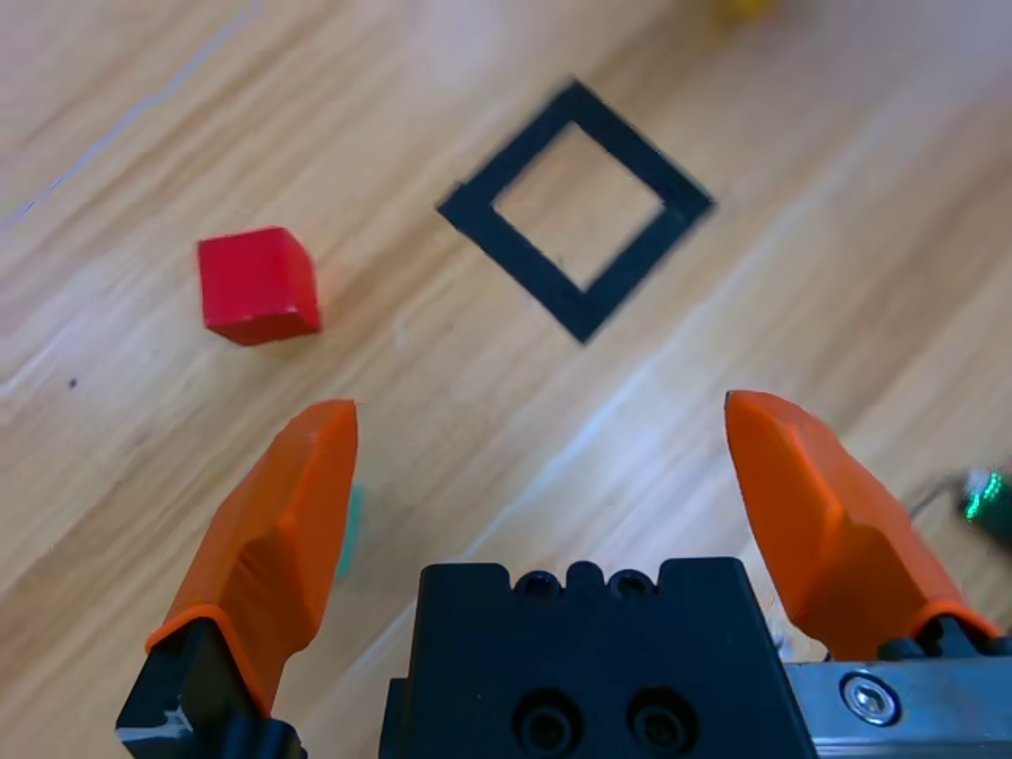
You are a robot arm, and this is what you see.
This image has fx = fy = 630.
- grip width for the square at (581,312): 0.097m
